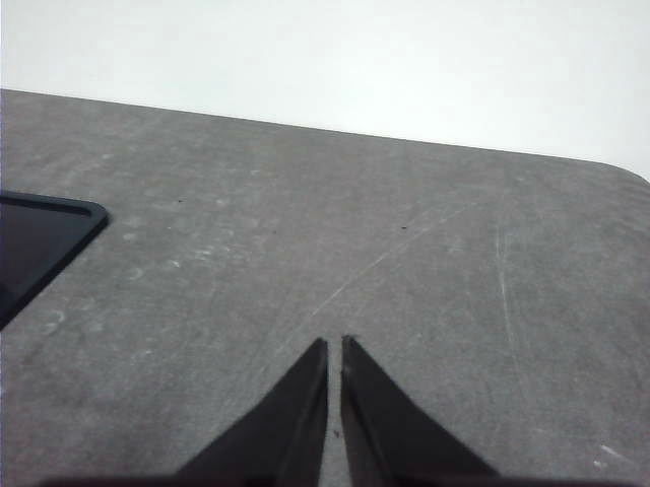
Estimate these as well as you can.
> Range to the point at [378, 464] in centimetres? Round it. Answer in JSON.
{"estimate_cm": 7}
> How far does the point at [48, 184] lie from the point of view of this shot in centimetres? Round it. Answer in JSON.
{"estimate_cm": 46}
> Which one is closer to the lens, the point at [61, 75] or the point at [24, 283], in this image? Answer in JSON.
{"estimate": "point at [24, 283]"}
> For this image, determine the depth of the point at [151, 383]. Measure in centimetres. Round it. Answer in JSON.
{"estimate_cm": 27}
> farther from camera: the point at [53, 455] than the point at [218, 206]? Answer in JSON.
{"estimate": false}
